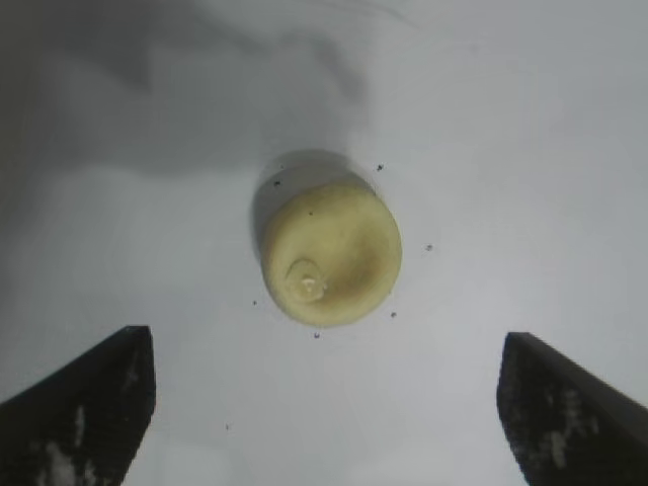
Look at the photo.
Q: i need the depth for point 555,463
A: approximately 96 mm
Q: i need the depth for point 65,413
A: approximately 81 mm
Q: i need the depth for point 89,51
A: approximately 204 mm
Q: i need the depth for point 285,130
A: approximately 214 mm
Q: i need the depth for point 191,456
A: approximately 227 mm
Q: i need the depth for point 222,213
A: approximately 217 mm
